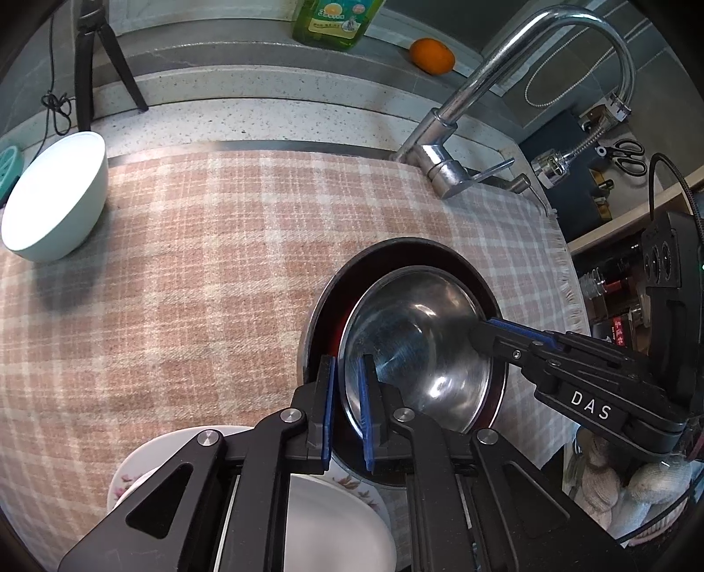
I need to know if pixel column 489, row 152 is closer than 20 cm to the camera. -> nope
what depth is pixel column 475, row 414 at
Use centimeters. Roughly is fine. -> 15
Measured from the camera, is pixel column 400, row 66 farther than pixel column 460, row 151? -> nope
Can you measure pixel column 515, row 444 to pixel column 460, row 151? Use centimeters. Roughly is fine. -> 48
